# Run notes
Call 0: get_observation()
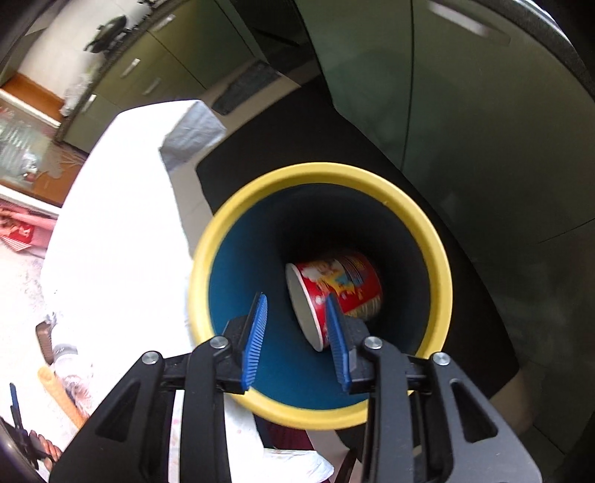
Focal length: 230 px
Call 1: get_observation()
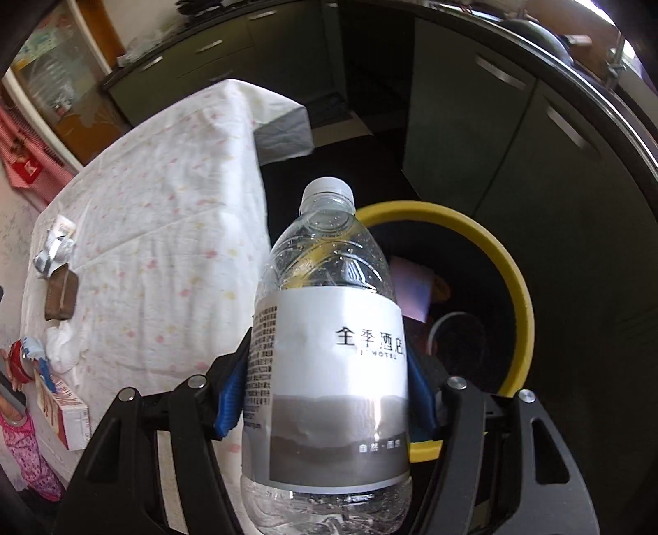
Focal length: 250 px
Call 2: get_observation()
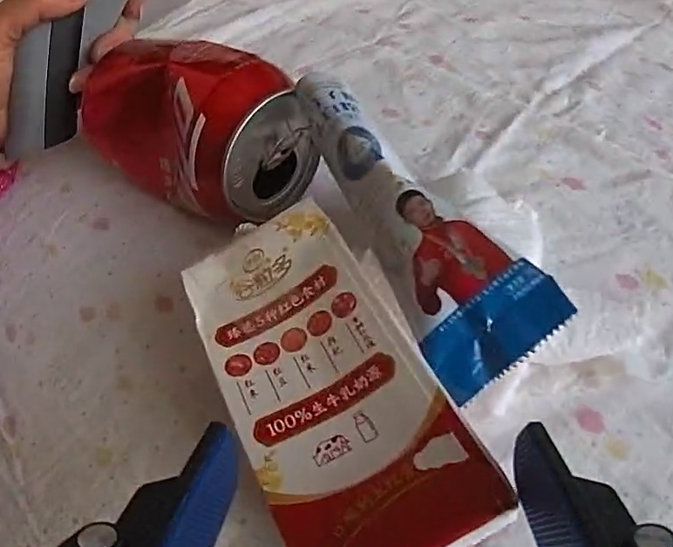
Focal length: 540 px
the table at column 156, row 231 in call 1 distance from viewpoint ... 0.207 metres
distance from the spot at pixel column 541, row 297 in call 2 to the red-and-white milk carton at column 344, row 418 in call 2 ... 0.060 metres
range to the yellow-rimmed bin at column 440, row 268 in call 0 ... 0.143 metres
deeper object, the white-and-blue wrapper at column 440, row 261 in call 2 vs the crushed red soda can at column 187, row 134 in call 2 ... The crushed red soda can
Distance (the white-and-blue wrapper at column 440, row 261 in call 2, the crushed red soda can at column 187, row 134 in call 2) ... 0.112 metres
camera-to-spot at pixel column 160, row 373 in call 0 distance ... 0.060 metres
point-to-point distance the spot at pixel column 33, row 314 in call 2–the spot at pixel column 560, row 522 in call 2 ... 0.236 metres
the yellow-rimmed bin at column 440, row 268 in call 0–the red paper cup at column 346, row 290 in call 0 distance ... 0.148 metres
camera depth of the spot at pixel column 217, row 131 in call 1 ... 0.248 metres
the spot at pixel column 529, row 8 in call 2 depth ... 0.333 metres
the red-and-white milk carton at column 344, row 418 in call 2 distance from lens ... 0.137 metres
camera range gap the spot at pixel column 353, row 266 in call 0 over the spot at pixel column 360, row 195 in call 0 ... 0.098 metres
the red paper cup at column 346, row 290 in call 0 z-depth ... 0.279 metres
